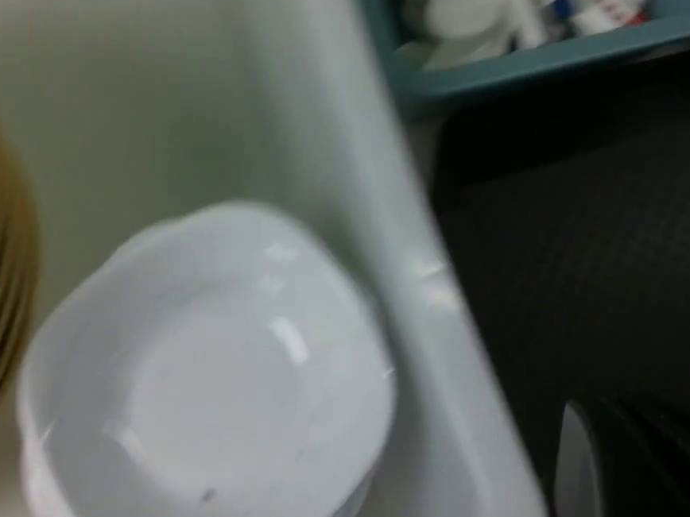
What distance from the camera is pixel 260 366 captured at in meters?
0.289

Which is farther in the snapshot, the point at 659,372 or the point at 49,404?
the point at 659,372

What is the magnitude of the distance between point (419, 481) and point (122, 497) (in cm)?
11.3

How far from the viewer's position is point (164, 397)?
0.282m

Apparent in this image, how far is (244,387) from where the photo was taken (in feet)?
0.941

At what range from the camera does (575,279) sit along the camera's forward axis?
0.424 meters

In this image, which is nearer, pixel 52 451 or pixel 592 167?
pixel 52 451

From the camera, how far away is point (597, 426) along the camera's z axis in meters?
0.102

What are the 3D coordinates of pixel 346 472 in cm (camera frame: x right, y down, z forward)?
(0.1, 8.2, 27.4)

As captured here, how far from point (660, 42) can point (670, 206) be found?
114 millimetres

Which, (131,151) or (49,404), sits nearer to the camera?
(49,404)

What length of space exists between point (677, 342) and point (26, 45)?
428mm

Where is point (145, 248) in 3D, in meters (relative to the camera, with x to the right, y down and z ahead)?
(-0.077, -0.004, 0.277)

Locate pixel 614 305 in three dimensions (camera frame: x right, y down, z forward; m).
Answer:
(0.158, 0.028, 0.420)

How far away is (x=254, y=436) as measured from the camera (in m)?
0.282

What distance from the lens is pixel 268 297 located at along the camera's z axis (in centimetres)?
29.3

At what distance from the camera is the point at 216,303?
0.290 metres

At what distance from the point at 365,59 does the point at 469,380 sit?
141mm

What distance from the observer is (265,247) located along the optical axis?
289 mm

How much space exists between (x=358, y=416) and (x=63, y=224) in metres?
0.227

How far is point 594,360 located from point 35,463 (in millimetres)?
296
